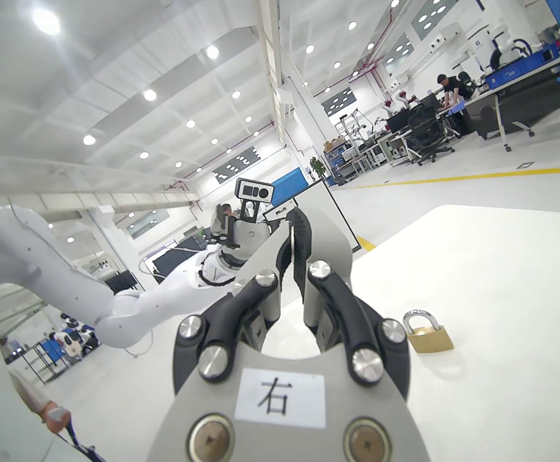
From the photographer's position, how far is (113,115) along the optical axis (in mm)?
3279

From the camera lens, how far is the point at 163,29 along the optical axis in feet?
8.38

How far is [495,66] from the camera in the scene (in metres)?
2.65

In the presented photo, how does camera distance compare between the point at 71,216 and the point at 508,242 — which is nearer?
the point at 508,242

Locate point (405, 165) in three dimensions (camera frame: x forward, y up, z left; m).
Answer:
(5.035, 1.335, -2.935)

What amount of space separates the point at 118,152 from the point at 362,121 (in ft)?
21.29

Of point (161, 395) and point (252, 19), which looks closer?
point (161, 395)

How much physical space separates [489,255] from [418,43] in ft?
25.35

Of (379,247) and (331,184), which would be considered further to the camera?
(331,184)

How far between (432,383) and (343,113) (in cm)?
738.6

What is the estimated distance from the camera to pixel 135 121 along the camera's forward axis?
3.64 metres

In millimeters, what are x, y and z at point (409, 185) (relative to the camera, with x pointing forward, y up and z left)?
(3500, 586, -2113)

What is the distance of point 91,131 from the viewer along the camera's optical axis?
10.652ft

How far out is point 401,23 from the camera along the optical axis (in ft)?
17.38

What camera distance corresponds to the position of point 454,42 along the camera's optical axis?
476.8 centimetres

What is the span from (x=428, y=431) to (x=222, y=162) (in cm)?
685.4

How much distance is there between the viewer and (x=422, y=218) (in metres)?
0.55
